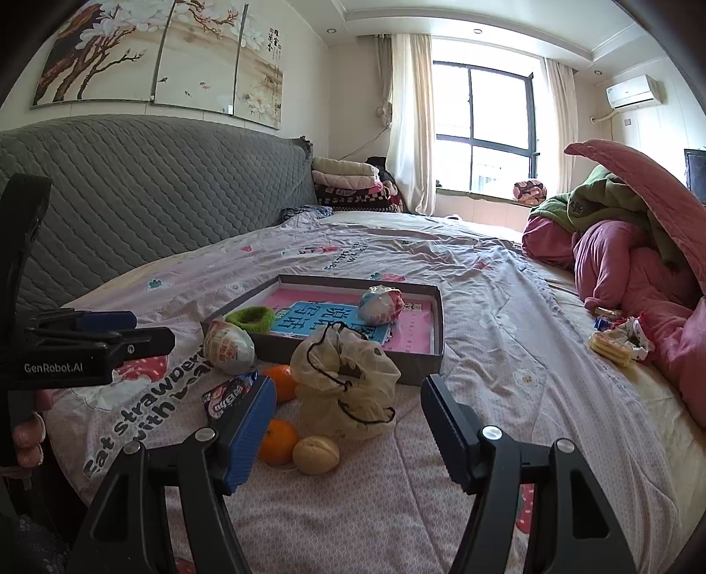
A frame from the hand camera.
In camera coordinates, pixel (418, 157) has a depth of 238.6 cm.
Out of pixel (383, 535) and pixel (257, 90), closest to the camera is pixel (383, 535).
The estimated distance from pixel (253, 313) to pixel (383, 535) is 33.9 cm.
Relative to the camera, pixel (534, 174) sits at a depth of 265.3 cm.
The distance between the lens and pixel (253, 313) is 38.8 cm.
